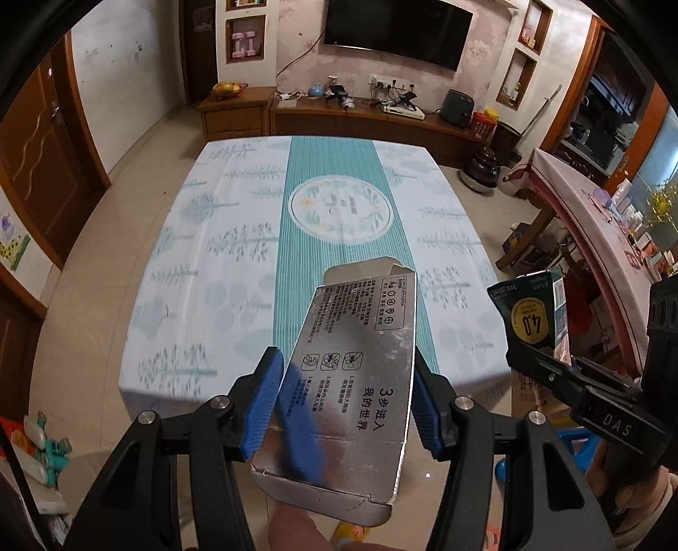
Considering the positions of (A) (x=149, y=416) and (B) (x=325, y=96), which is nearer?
(A) (x=149, y=416)

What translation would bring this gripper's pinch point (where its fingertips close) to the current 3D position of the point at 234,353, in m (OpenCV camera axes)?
(-0.136, 0.052, 0.188)

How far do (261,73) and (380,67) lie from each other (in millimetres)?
908

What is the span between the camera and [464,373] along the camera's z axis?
0.337m

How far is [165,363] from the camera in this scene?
0.960 feet

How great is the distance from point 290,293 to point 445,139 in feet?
6.545

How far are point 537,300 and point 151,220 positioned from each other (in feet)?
5.786

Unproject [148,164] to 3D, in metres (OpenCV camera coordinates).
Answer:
(-1.602, -1.044, 1.603)

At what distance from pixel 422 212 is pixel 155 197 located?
1.728 meters

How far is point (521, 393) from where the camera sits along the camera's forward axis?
0.494 feet

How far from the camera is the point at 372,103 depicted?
1.639 m

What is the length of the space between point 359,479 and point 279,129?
1957mm

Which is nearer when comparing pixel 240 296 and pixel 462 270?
pixel 240 296

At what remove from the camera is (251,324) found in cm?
34.3

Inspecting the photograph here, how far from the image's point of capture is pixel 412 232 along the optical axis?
1.552 feet

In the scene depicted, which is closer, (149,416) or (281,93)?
(149,416)

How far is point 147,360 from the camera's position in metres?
0.289

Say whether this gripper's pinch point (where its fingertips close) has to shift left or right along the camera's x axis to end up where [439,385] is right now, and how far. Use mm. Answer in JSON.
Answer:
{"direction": "right", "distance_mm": 34}

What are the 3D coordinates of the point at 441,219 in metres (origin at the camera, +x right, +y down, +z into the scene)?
(0.219, -0.143, 0.509)

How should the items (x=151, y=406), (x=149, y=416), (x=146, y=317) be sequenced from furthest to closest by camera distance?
(x=146, y=317)
(x=151, y=406)
(x=149, y=416)

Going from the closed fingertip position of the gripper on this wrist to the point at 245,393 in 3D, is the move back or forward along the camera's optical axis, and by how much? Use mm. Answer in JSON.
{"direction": "back", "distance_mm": 58}

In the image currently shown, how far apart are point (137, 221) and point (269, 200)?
139.9cm

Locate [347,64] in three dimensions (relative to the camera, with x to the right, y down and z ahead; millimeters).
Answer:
(74, -1701, 1451)

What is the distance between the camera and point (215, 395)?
285mm

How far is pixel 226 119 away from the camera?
1333 millimetres

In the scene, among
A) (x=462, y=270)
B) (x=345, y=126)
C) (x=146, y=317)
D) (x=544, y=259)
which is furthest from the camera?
(x=345, y=126)

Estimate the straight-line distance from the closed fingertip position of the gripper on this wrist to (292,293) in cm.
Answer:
25.6
